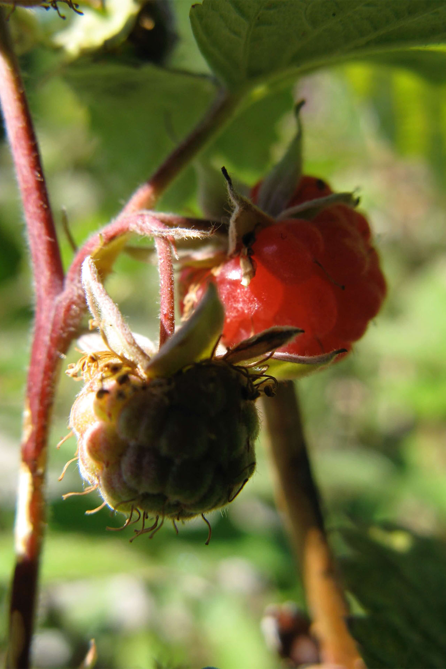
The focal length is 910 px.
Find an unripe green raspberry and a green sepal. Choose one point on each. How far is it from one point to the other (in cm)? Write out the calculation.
Unripe green raspberry: pixel (168, 437), depth ≈ 6.6 cm
Green sepal: pixel (283, 175), depth ≈ 8.4 cm
Offset across the image ≈ 2.4 cm
Depth offset = 8.4 − 6.6 = 1.8 cm
Distance = √(offset across the image² + depth offset²) = √(2.4² + 1.8²) = 3.0 cm
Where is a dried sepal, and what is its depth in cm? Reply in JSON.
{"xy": [243, 217], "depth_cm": 7.6}
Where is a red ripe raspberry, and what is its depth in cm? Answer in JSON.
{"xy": [301, 278], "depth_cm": 7.6}
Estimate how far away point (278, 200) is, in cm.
8.3
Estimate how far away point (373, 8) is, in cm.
7.7
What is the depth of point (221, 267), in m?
0.078
